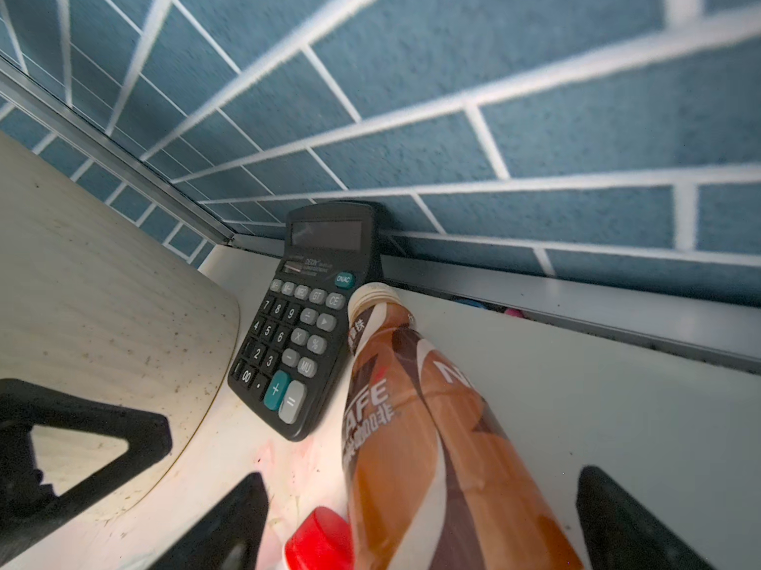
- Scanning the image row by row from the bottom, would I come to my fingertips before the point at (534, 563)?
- no
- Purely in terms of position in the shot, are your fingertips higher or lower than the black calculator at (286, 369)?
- lower
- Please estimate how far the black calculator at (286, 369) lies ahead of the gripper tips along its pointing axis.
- around 4.7 in
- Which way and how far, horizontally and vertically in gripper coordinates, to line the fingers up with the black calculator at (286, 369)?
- left: 3.4 in, down: 2.1 in
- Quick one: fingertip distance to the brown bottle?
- around 0.7 in
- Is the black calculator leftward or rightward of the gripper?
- left
